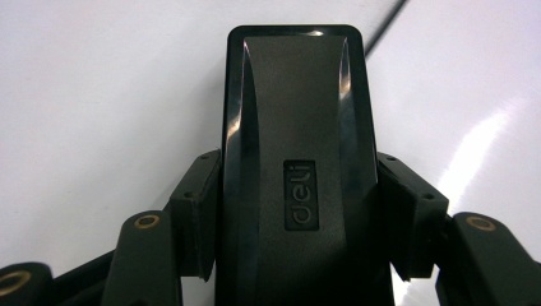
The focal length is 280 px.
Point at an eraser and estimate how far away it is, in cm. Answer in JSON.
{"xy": [296, 166], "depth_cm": 7.7}
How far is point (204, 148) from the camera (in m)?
0.124
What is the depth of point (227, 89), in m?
0.086
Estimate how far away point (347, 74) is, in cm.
8.7
